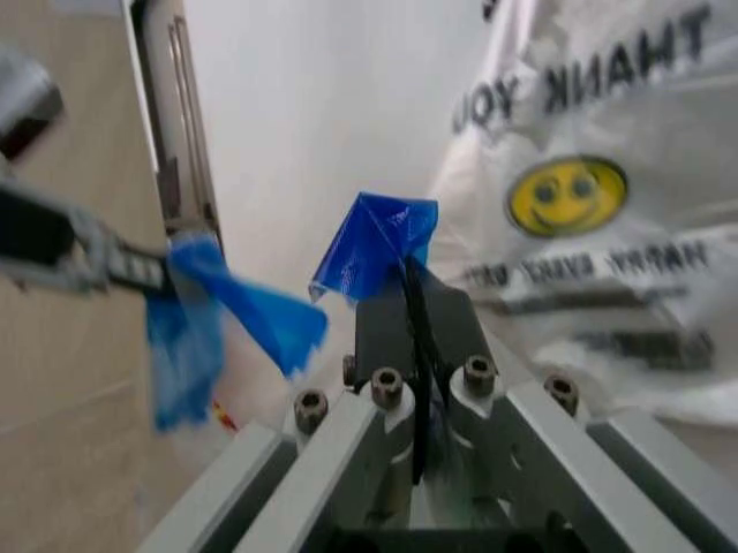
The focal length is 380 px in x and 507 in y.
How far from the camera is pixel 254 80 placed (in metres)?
0.742

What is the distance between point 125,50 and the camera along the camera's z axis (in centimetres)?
181.3

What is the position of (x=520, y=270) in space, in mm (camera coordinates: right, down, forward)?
(165, -7, 396)

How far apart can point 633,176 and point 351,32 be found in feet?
1.332

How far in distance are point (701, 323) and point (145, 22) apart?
4.637m

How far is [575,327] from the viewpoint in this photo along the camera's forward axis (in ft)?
1.241

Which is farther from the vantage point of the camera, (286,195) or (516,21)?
(286,195)

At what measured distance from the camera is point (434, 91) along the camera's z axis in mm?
487

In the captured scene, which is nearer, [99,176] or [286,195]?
[286,195]

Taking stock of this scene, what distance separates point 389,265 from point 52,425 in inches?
78.61

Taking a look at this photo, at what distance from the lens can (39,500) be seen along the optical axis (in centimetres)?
99.6

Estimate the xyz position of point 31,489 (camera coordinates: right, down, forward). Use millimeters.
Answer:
(-957, 452, 1067)

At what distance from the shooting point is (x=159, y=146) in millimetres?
3670

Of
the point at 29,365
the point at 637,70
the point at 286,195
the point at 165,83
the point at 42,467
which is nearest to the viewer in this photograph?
the point at 637,70

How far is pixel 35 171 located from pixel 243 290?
1.963 m

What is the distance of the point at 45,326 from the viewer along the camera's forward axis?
5.474 ft

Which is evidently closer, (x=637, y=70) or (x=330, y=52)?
(x=637, y=70)

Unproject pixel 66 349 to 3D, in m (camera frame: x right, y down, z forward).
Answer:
(-1.390, 0.246, 1.727)

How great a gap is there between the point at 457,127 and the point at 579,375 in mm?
237

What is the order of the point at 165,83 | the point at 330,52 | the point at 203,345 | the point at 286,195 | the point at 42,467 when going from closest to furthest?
the point at 203,345, the point at 330,52, the point at 286,195, the point at 42,467, the point at 165,83

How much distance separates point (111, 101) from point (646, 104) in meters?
2.150

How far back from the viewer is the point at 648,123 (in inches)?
13.17

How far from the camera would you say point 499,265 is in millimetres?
404
